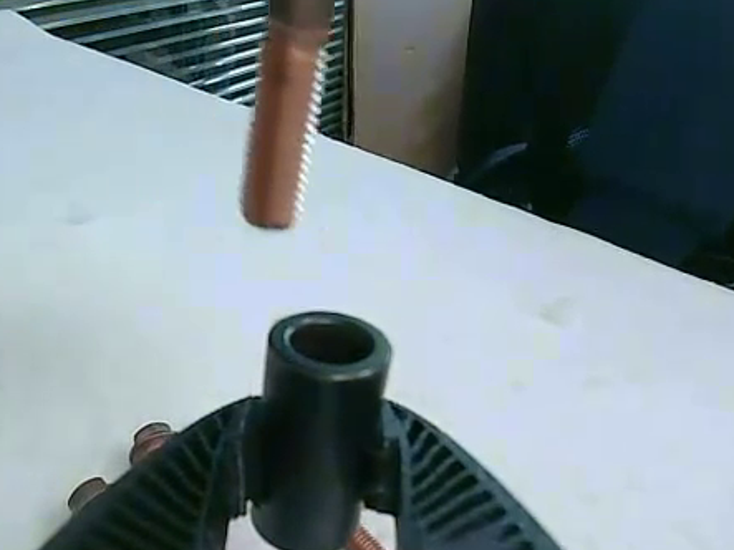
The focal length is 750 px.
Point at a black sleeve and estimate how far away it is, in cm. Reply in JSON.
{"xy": [323, 423], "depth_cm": 11.6}
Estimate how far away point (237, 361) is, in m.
0.31
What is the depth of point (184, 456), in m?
0.11
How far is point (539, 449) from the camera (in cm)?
28.6
